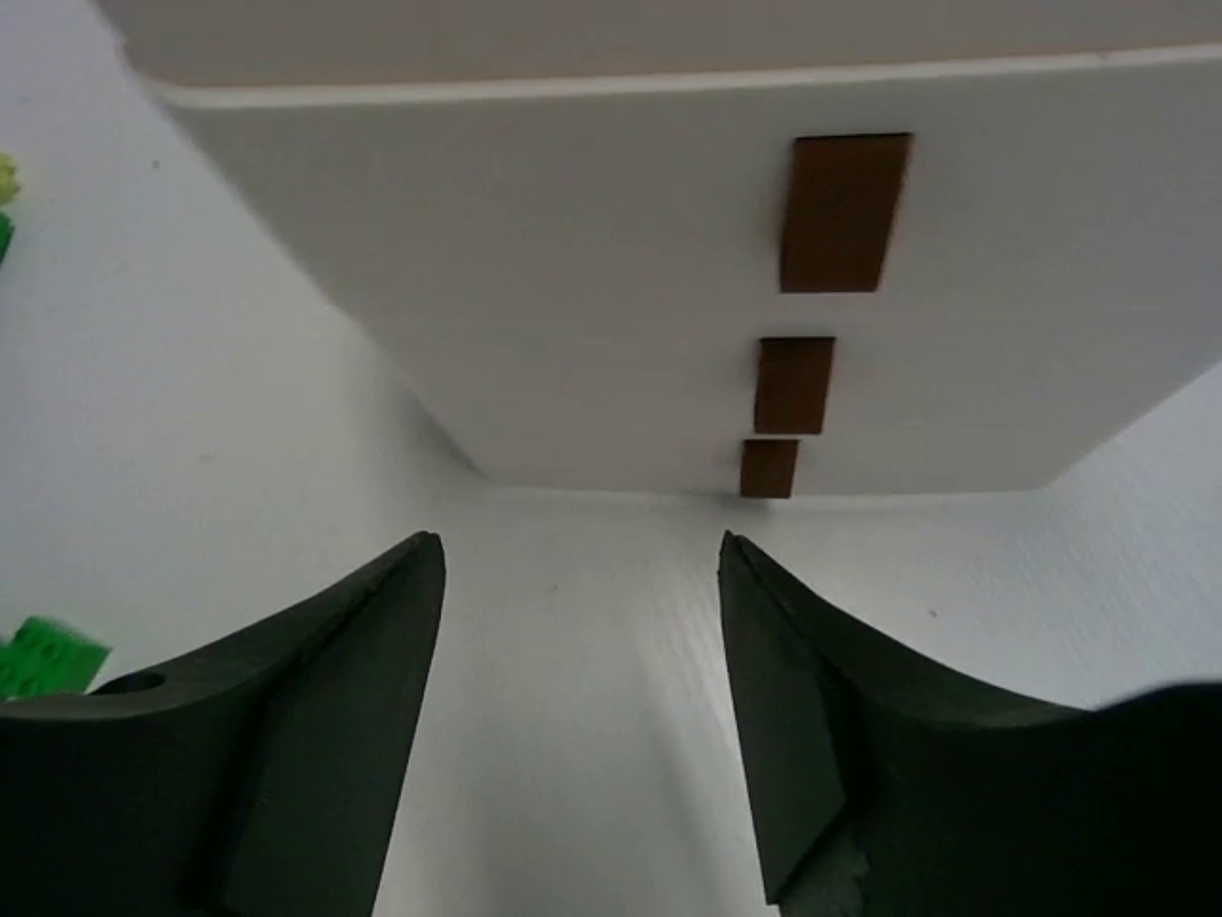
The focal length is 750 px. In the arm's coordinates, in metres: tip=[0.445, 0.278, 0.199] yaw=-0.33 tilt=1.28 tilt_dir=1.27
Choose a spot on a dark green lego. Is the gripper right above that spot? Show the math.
Dark green lego: pixel (48, 658)
Spot straight below the gripper: (630, 669)
Offset right in the image ≈ -0.253 m
Offset up in the image ≈ 0.002 m
Image right, in the arm's axes = (cos(yaw), sin(yaw)) = (cos(-0.33), sin(-0.33)) = (0.946, -0.324)
Image up, in the arm's axes = (-sin(yaw), cos(yaw)) = (0.324, 0.946)
Move = offset right * image right + offset up * image up = -0.253 * (0.946, -0.324) + 0.002 * (0.324, 0.946) = (-0.239, 0.084) m
Target = tip + move = (0.445, 0.278) + (-0.239, 0.084) = (0.206, 0.362) m
Length of the move = sqrt((-0.239)^2 + 0.084^2) = 0.253 m
Lined up (within 0.02 m)? 0.253 >= 0.02, so no
